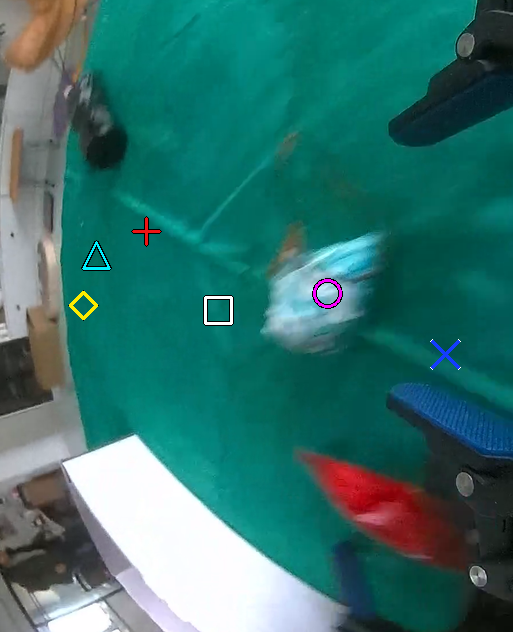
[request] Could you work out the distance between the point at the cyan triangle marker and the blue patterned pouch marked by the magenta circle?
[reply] 0.296 meters
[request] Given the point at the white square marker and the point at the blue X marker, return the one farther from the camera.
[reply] The point at the white square marker
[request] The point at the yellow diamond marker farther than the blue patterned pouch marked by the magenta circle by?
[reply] 0.280 meters
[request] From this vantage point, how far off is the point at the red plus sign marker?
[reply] 0.262 meters
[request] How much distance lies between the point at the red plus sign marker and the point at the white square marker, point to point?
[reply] 0.096 meters
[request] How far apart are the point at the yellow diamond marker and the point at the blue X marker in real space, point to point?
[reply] 0.399 meters
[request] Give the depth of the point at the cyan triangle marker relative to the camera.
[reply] 0.343 meters
